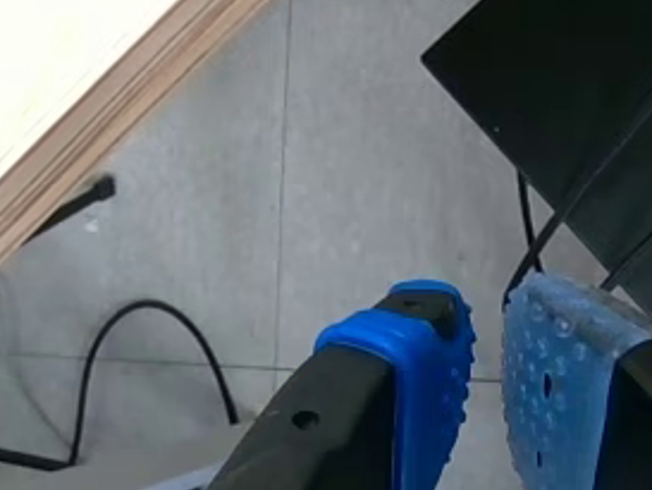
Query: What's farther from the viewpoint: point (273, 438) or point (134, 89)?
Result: Point (134, 89).
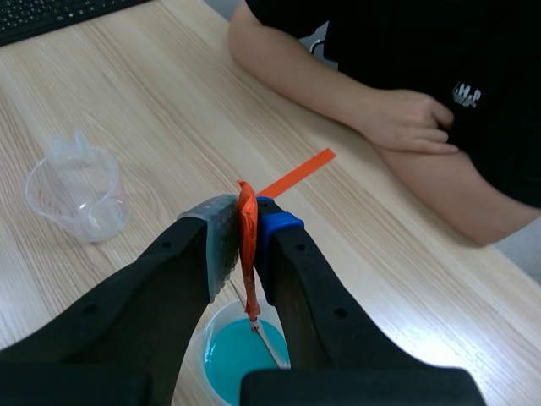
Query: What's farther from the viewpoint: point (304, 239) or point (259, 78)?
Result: Point (259, 78).
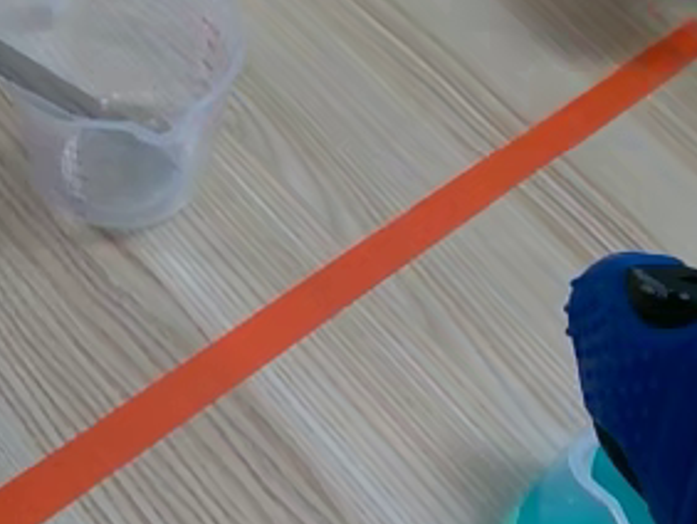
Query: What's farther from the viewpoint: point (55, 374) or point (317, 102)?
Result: Point (317, 102).
